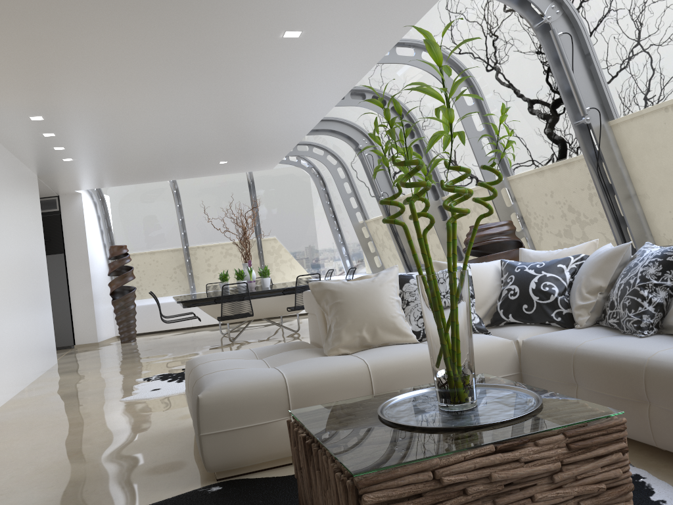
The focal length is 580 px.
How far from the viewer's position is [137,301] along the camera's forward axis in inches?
483

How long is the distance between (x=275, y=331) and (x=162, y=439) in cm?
599

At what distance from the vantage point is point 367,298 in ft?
11.8

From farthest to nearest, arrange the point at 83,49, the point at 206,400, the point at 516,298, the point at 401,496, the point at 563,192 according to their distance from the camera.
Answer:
the point at 563,192
the point at 83,49
the point at 516,298
the point at 206,400
the point at 401,496

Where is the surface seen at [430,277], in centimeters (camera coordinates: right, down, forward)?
(35, 9, 218)

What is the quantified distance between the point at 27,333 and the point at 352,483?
676 centimetres

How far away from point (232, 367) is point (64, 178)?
24.3 ft

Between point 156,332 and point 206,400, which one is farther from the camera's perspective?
point 156,332

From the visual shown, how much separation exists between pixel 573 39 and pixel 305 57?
7.50 feet

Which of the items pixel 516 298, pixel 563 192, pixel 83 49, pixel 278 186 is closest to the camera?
pixel 516 298

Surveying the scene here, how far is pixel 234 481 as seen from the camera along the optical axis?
2880 mm

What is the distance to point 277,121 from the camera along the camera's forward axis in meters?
7.42

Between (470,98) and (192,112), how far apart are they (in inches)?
123

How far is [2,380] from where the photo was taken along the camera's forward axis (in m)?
5.92

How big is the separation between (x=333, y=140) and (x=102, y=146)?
3929mm

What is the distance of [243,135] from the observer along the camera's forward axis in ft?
26.2

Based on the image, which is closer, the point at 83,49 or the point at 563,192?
the point at 83,49

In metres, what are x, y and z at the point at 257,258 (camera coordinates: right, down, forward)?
(-1.70, 0.13, 12.50)

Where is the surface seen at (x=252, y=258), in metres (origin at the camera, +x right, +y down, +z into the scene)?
(-1.80, 0.12, 12.49)

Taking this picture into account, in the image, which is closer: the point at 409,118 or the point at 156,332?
the point at 409,118

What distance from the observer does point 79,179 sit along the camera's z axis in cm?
974

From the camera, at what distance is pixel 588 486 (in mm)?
1855

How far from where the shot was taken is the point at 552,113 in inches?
215
